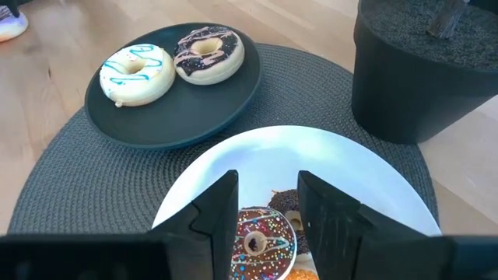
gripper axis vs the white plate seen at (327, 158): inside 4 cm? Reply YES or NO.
NO.
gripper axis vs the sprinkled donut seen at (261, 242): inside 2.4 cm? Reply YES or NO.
NO.
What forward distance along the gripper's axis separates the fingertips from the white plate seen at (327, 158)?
10.5 cm.
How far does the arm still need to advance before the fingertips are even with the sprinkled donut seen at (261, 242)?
2.7 cm.
